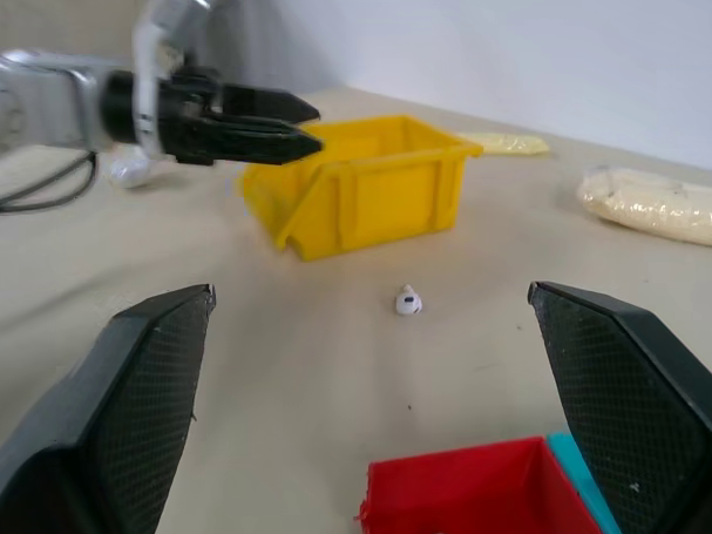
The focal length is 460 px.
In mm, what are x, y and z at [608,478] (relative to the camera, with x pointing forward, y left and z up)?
(73, -40, -34)

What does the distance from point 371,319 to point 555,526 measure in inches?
6.68

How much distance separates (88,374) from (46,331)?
0.999ft

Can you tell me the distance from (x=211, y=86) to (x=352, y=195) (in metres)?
0.129

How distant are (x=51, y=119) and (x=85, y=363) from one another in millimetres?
284

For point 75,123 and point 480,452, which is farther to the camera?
point 75,123

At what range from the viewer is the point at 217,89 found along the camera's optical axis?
0.305 meters

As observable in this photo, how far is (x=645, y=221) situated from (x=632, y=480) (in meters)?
0.438

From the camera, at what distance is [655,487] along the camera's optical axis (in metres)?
0.064

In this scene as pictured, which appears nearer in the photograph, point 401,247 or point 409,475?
point 409,475

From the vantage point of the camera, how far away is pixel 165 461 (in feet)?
0.241

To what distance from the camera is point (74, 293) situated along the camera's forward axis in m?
0.348

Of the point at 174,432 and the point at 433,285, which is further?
the point at 433,285

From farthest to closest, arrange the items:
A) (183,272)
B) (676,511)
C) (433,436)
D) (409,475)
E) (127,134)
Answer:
(183,272)
(127,134)
(433,436)
(409,475)
(676,511)

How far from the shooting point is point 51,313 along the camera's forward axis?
0.326 m

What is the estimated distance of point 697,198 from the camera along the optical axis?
0.428 m

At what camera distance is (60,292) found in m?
0.350

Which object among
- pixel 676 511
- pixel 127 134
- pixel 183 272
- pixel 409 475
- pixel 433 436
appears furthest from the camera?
pixel 183 272

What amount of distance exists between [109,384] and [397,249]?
0.358 meters

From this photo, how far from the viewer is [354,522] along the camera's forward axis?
0.194 meters

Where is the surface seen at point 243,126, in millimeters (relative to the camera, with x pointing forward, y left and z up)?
(287, 70, 88)

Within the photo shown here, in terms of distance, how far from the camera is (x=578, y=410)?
8.2cm

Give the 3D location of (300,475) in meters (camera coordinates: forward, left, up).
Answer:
(0.214, 0.026, -0.098)
